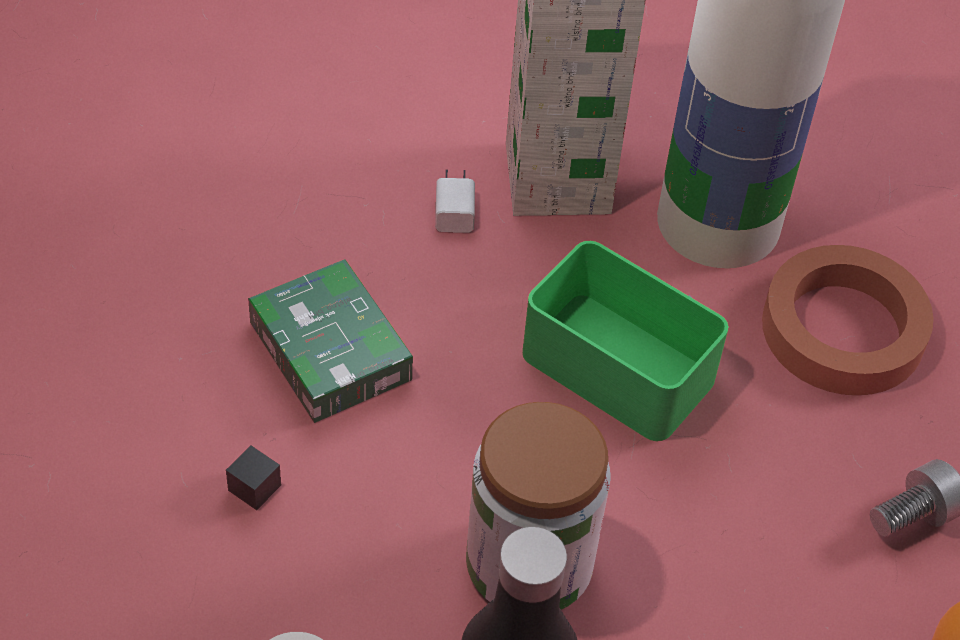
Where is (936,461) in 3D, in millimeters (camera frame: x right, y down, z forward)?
(282, 88, 1090)

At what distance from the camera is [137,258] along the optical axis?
1202 millimetres

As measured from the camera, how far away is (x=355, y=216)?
123.6 centimetres

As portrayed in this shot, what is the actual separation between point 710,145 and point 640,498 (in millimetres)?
233

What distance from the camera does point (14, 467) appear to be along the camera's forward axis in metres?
1.093

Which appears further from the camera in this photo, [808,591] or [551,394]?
[551,394]

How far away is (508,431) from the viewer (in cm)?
98.1

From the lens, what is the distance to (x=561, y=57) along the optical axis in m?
1.126

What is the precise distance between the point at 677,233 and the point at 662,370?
11.0 centimetres

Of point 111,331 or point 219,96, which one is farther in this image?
point 219,96

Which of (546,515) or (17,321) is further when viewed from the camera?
(17,321)

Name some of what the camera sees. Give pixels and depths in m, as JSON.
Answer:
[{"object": "jar", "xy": [540, 489], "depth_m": 0.958}, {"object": "bolt", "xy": [921, 499], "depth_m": 1.079}]

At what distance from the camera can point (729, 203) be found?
3.843 ft

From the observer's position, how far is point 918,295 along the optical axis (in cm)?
118.5

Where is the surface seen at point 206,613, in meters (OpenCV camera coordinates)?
(-0.161, 0.173, 1.037)

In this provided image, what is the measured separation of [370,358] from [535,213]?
0.189 metres

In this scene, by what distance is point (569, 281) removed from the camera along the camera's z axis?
1.172 meters

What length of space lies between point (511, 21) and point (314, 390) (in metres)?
0.402
